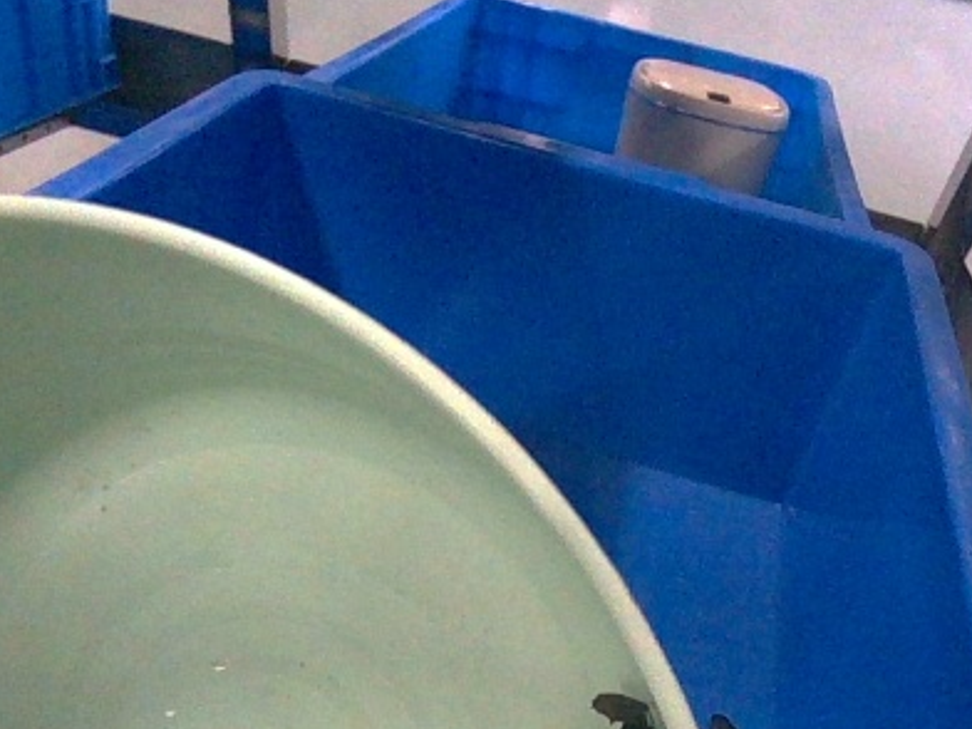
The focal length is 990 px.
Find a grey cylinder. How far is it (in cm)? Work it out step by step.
Position in the image: (702, 125)
Edge pixels: (626, 100), (777, 146)
Size in the image = √((777 − 626)² + (146 − 100)²) = 158 px
Physical size ≈ 13.0 cm
Depth = focal length × physical size / size in the image = 990 × 13.0 / 158 = 81.5 cm
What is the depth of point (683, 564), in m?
0.538
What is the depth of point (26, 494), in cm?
11.0
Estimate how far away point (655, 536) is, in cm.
55.1
